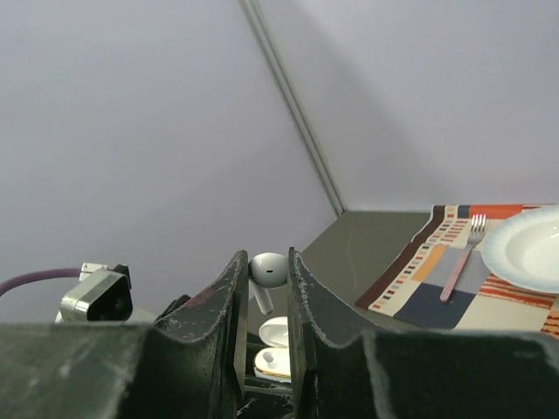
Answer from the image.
The distance from the camera to the point at (316, 134) is 93.4 cm.
The point at (387, 110) appears at a camera distance of 74.0 cm.
When the point at (266, 202) and the point at (440, 291) are compared by camera distance, the farther is the point at (266, 202).
The depth of the point at (426, 75) is 64.1 cm.
In this image, the depth of the point at (314, 24) is roughly 75.3 cm.
The point at (519, 235) is at a depth of 53.9 cm.
The Euclidean distance from the point at (387, 110) to the point at (440, 291) measures 39.8 cm.
